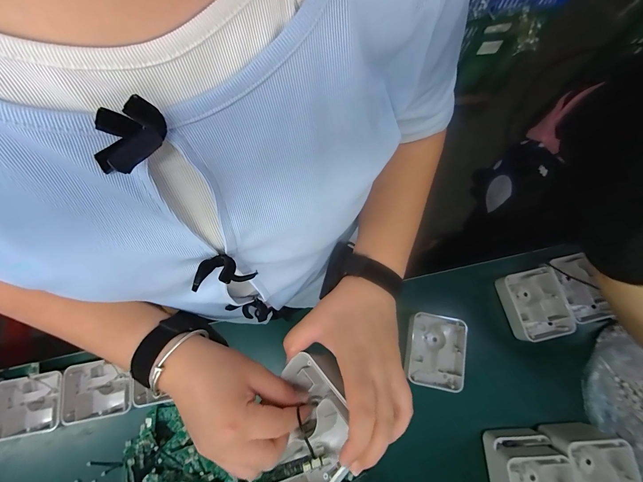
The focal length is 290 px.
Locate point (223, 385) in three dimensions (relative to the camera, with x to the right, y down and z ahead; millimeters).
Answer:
(-84, 125, 251)

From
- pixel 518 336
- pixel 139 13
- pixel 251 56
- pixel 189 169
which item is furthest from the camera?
pixel 518 336

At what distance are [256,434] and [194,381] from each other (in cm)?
7.0

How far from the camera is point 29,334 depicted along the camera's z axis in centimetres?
110.4

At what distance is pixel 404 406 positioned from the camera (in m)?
0.257

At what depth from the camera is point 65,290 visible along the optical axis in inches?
8.01

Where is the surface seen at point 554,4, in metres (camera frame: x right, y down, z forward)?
(0.810, -0.824, 1.012)

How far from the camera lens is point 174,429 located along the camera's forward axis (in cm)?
50.9

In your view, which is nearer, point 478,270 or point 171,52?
point 171,52

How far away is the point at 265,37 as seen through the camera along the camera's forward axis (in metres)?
0.147

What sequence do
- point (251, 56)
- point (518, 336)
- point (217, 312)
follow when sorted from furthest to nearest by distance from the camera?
point (518, 336) → point (217, 312) → point (251, 56)

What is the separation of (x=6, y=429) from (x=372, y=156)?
773 millimetres

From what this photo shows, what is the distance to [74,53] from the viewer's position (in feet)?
0.415

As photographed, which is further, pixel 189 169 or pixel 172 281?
pixel 172 281

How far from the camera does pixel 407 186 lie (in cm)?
31.6

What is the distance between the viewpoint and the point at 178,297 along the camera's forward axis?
0.796 ft

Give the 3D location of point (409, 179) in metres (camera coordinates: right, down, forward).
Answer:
(0.095, -0.067, 0.317)

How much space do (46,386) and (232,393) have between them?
21.72 inches

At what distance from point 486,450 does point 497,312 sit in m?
0.257

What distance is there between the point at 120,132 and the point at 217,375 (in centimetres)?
20.6

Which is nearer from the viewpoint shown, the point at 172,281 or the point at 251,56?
the point at 251,56

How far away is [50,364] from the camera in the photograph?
0.543m
